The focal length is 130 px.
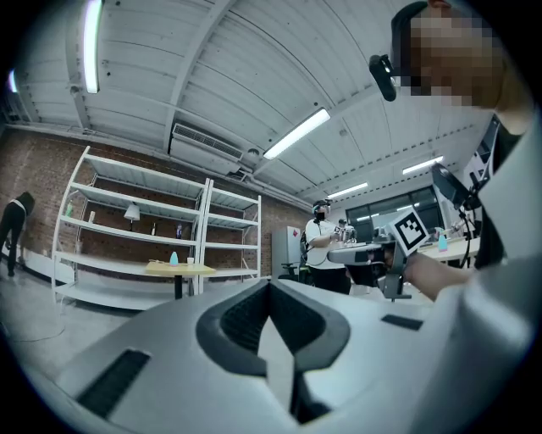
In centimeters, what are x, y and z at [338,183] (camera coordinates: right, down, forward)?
(183.7, -90.2, 315.9)

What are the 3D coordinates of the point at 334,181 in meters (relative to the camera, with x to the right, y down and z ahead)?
(1.759, -0.967, 3.247)

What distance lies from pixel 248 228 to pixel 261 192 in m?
1.161

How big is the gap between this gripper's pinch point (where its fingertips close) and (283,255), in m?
2.795

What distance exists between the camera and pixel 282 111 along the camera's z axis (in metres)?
1.595

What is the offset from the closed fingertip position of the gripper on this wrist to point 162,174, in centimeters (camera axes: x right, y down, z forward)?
(-145.6, -62.7, 126.0)

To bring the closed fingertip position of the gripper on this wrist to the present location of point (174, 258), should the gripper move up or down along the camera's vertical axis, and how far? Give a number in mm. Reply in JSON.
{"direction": "down", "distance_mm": 356}

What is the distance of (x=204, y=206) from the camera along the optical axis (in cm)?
170.4

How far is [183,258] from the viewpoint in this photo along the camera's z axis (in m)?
1.858

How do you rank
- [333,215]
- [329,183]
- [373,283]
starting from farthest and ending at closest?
1. [333,215]
2. [329,183]
3. [373,283]

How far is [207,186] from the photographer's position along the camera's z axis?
1781 millimetres

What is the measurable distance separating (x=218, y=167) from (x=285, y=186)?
2053 mm

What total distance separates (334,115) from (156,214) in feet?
10.180

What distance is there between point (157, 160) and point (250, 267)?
9.462 ft

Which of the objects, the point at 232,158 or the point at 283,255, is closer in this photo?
the point at 232,158

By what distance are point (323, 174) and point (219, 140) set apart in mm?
2561

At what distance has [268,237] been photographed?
3.184m

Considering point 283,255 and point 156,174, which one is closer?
point 156,174

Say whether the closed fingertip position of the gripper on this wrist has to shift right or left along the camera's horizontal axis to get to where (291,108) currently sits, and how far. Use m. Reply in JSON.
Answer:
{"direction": "right", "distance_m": 0.309}

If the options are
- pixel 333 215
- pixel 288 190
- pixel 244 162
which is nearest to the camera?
pixel 244 162

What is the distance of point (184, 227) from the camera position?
1.979 m

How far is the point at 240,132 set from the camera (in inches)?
77.28

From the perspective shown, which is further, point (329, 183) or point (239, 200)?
point (329, 183)

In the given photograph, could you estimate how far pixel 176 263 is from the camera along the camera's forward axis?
1056mm

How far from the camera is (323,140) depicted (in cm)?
208.1

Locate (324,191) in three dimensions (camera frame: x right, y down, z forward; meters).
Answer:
(1.773, -0.838, 3.932)

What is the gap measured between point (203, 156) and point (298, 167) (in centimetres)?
206.4
